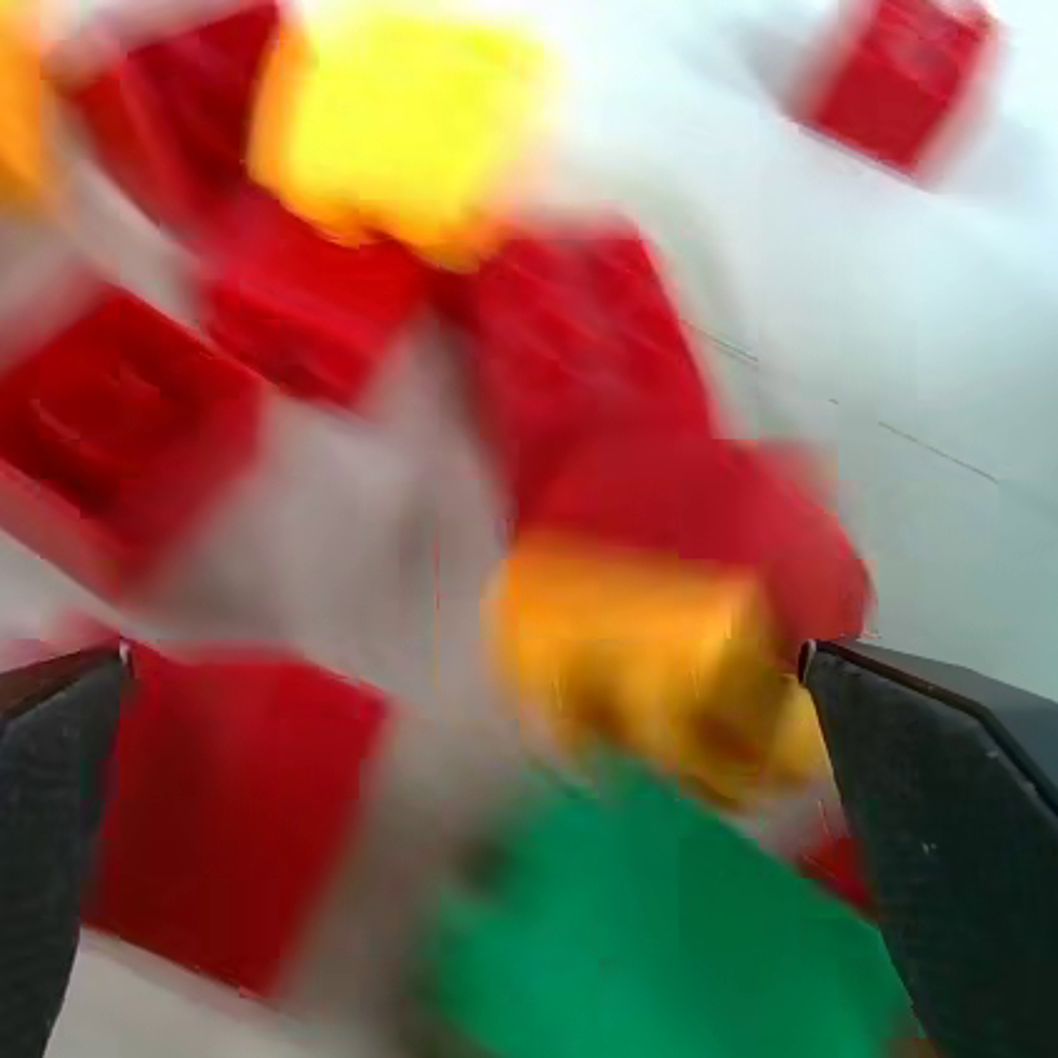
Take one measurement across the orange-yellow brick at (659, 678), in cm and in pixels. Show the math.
Real span ≈ 2.2 cm
Endpoints: (642, 763), (683, 565)
Span in pixels = √((683 − 642)² + (763 − 565)²) = 202 px
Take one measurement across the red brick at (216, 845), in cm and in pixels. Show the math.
Real span ≈ 3.3 cm
Endpoints: (186, 966), (265, 659)
Span in pixels = √((265 − 186)² + (966 − 659)²) = 317 px
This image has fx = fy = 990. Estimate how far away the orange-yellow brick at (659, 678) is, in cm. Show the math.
Distance = focal length × real span / span in pixels = 990 × 2.2 / 202 = 10.8 cm
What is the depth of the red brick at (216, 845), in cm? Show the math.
Distance = focal length × real span / span in pixels = 990 × 3.3 / 317 = 10.3 cm
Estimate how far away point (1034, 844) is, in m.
0.066
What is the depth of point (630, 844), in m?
0.103
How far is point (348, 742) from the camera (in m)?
0.106
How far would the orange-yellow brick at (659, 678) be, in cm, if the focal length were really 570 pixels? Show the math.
Distance = focal length × real span / span in pixels = 570 × 2.2 / 202 = 6.2 cm
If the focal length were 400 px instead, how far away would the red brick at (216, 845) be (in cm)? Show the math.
Distance = focal length × real span / span in pixels = 400 × 3.3 / 317 = 4.2 cm
